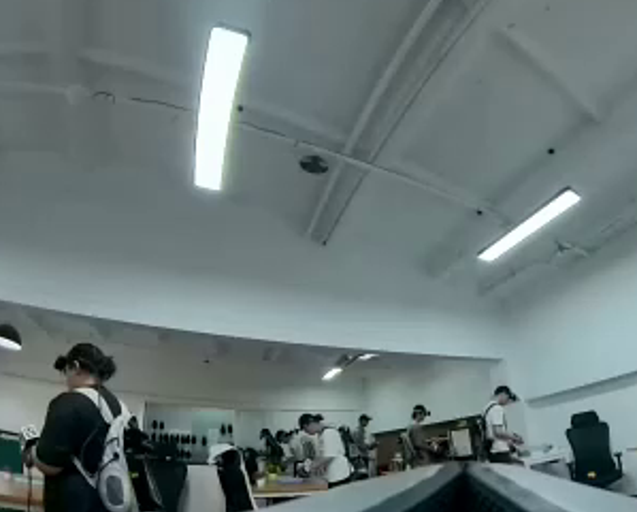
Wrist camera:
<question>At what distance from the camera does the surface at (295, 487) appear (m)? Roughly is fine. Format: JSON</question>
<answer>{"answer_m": 2.9}</answer>
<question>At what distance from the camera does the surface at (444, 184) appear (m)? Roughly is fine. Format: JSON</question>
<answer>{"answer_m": 3.1}</answer>
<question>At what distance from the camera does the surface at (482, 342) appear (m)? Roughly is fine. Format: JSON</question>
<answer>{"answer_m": 4.0}</answer>
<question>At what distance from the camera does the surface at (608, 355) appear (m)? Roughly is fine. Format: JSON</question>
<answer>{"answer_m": 2.5}</answer>
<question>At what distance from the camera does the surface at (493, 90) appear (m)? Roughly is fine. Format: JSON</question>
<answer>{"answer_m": 2.2}</answer>
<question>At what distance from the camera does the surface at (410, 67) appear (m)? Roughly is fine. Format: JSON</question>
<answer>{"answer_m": 2.3}</answer>
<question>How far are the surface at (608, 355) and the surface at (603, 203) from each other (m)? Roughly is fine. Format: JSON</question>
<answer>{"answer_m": 1.8}</answer>
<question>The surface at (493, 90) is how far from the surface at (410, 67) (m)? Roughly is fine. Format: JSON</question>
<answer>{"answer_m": 0.7}</answer>
